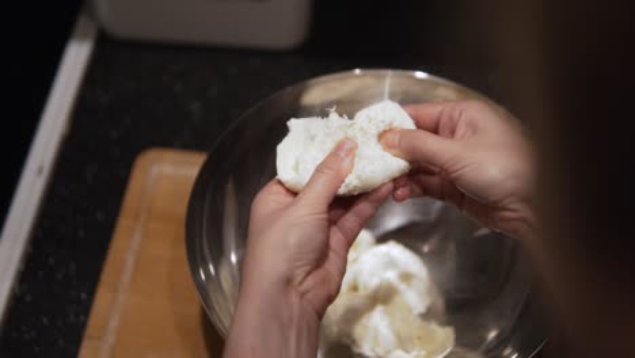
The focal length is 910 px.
1. Tell me how long the white cheese at <333, 132> is, end to end.
A: 17.8 centimetres
B: 10.5 centimetres
B
2. From where this photo was taken, how far away is the white cheese at <333, 132>?
A: 68.7 centimetres
B: 109.9 centimetres
A
